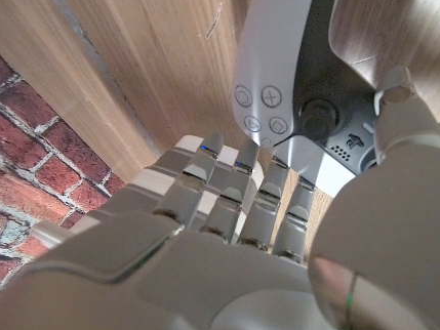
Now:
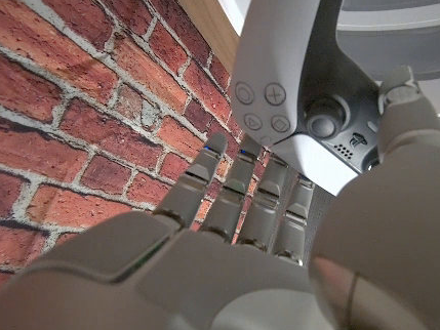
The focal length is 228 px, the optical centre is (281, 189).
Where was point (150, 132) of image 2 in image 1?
[7, 248]
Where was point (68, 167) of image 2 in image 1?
out of view
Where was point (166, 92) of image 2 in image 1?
[43, 210]
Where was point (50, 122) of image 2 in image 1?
out of view
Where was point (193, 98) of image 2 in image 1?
[77, 210]
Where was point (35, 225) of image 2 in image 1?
out of view
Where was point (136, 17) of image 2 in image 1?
[28, 155]
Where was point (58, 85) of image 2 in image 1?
out of view
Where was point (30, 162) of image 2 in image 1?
out of view
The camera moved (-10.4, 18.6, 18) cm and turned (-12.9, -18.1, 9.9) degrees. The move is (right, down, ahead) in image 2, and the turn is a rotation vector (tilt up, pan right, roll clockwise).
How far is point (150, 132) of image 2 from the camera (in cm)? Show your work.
Match in image 1: (7, 248)
Lens distortion: small, but non-square pixels can throw off triangulation
Depth by eye ≈ 49.9 cm
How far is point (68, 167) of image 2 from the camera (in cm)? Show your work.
Match in image 1: out of view, so can't triangulate
Depth by eye ≈ 38.2 cm
